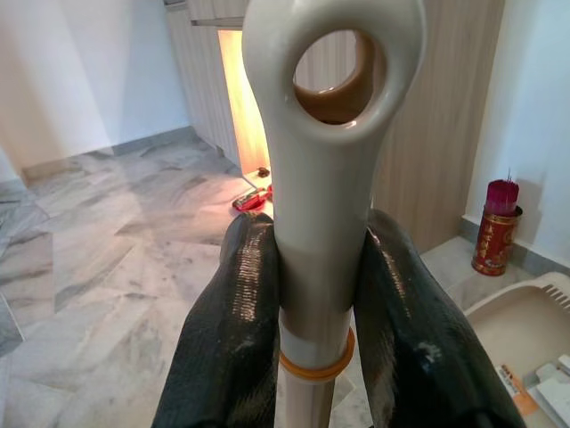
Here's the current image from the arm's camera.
between pixel (471, 36) and pixel (238, 226) which is further from camera
Answer:
Pixel (471, 36).
Estimate the distance from the camera to pixel (551, 119).
Answer:
0.933 m.
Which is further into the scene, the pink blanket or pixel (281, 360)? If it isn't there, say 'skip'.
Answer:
skip
